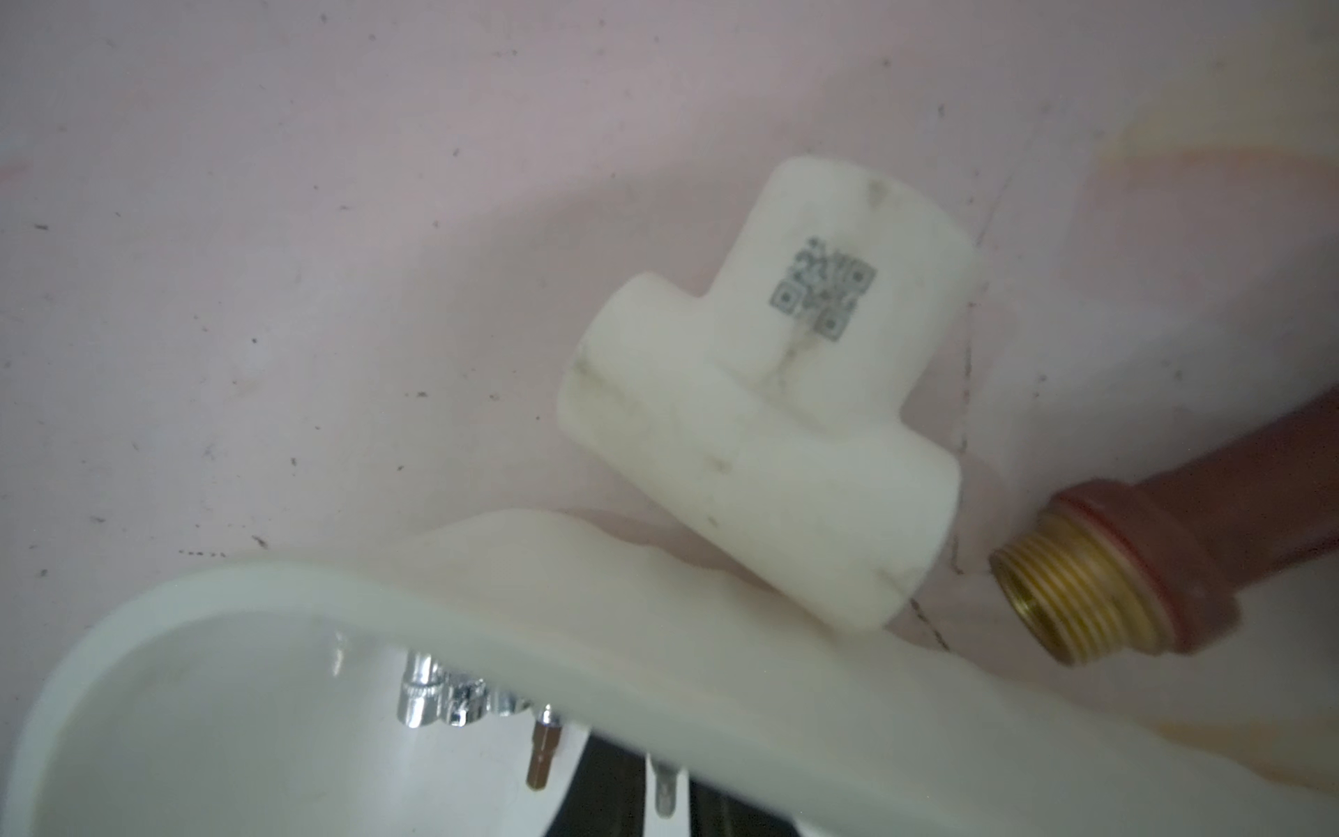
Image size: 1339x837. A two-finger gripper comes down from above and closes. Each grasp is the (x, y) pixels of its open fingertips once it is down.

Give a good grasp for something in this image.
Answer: [[743, 149], [806, 622]]

